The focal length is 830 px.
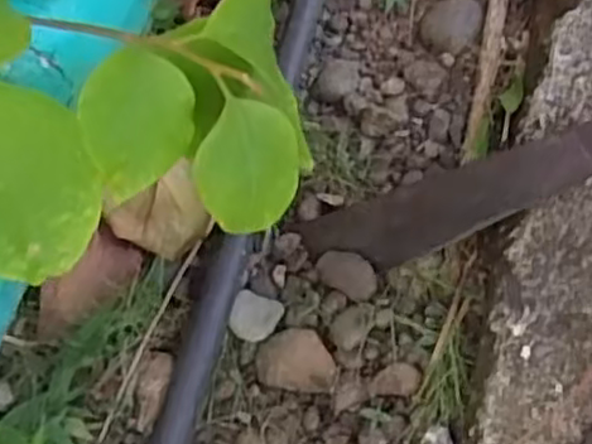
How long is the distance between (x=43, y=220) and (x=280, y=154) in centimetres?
6.1

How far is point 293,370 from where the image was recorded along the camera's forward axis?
0.59m

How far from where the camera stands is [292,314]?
60.9cm

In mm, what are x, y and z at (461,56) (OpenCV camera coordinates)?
(148, -148, 718)

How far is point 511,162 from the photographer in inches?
21.59

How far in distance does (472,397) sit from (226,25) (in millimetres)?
393

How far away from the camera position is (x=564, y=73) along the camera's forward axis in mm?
616

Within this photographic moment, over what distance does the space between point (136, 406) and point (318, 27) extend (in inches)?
13.81

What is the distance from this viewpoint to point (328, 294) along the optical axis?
62.9 cm

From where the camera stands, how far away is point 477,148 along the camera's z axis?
0.67 meters

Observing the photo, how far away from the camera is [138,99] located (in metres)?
0.19

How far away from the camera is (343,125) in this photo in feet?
2.28

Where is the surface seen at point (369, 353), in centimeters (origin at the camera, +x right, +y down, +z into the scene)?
(5.6, 9.4, 60.8)

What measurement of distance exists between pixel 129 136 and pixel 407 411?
0.43 metres

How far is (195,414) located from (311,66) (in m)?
0.30

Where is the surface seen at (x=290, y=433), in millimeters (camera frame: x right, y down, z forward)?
(0, 145, 597)

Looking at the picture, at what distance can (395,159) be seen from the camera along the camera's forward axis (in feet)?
2.24
